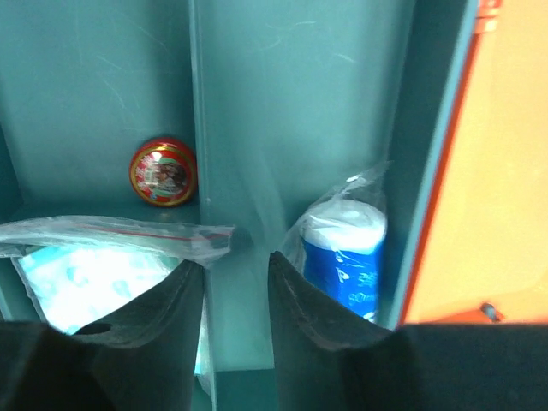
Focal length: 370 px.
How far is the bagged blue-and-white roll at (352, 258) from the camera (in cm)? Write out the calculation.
Physical size ≈ 2.7 cm
Edge pixels: (305, 253), (379, 262)
Apparent size = sqrt((379 - 305)^2 + (262 - 253)^2) = 75 px
Depth = focal length * physical size / apparent size = 370 * 2.7 / 75 = 13.3 cm
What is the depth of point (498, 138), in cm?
16.4
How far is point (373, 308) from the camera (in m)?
0.146
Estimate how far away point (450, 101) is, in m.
0.109
